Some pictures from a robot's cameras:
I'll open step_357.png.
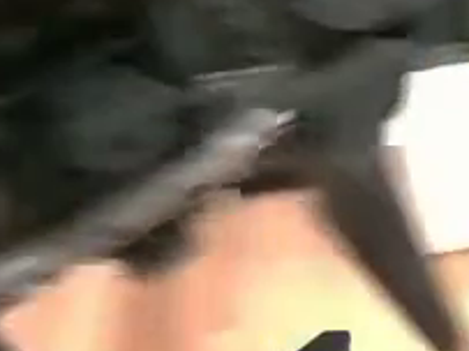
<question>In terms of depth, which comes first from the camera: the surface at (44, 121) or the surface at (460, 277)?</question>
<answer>The surface at (44, 121).</answer>
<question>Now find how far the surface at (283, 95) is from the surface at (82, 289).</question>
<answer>0.341 m.</answer>
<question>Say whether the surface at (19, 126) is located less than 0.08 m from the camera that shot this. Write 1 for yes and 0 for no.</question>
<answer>0</answer>
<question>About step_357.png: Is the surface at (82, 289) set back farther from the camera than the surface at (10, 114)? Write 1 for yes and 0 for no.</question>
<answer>1</answer>
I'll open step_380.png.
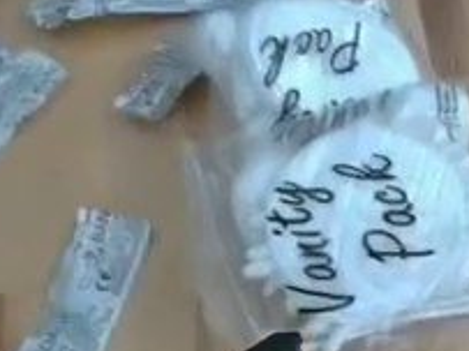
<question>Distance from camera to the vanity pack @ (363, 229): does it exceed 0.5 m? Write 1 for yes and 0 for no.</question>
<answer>0</answer>
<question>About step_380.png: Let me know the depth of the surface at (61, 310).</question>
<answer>0.276 m.</answer>
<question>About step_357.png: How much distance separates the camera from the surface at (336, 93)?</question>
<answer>0.187 m.</answer>
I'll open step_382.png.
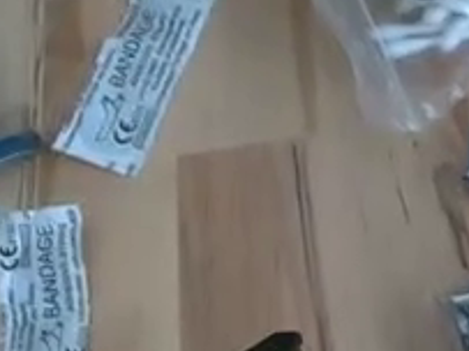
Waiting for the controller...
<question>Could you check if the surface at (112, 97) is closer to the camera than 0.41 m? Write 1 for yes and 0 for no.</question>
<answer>1</answer>
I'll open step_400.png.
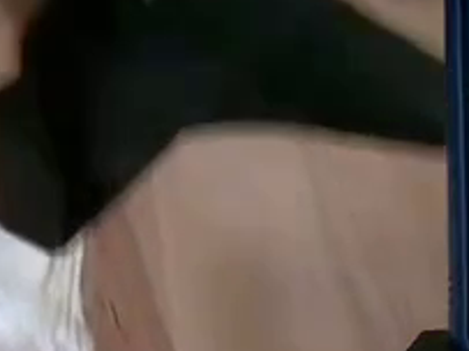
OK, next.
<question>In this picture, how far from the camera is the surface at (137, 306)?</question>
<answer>0.304 m.</answer>
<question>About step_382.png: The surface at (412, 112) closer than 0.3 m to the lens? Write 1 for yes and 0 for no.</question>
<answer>1</answer>
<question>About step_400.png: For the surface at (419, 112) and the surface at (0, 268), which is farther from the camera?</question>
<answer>The surface at (0, 268).</answer>
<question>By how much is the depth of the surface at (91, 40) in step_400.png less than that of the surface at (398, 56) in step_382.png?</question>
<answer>0.059 m.</answer>
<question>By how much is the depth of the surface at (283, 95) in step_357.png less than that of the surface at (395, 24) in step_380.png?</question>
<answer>0.088 m.</answer>
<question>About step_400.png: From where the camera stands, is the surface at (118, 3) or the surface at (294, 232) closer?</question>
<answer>The surface at (118, 3).</answer>
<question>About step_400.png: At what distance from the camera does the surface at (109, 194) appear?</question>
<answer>0.158 m.</answer>
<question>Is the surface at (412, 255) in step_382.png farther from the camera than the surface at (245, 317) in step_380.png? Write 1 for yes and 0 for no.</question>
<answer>0</answer>
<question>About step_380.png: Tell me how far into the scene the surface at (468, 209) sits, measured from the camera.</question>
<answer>0.207 m.</answer>
